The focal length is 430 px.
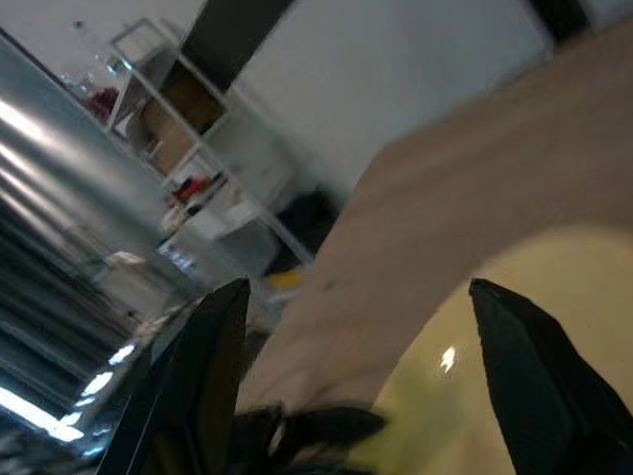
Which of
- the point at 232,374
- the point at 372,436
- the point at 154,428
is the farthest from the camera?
the point at 372,436

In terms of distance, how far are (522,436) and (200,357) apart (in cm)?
6.1

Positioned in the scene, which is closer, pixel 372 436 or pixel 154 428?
pixel 154 428

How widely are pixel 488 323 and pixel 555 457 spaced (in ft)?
0.112

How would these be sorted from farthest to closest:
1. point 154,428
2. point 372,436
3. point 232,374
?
point 372,436 > point 232,374 > point 154,428

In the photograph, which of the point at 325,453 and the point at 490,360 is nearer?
the point at 490,360

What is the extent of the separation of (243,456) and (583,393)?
195 millimetres

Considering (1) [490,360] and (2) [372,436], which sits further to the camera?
(2) [372,436]

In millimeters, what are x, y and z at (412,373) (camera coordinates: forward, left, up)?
(233, -52, -74)

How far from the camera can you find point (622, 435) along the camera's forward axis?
0.062 metres

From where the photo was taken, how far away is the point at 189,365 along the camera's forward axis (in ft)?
0.237

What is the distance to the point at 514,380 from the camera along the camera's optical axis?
0.273 ft

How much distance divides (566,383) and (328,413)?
19.7 centimetres

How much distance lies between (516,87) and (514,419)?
0.434m

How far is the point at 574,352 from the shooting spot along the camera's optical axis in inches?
3.02

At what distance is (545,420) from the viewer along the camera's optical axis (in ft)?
0.237

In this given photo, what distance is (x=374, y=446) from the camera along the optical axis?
222 mm

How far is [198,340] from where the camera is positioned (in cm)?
7.7

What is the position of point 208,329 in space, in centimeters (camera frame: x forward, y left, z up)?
(8.0, 2.0, -1.7)

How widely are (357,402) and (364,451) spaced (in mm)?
35

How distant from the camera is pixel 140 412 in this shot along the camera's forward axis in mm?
66

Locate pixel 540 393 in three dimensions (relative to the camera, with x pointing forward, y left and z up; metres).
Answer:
(0.074, -0.039, -0.027)

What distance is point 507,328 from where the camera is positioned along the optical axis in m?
0.089
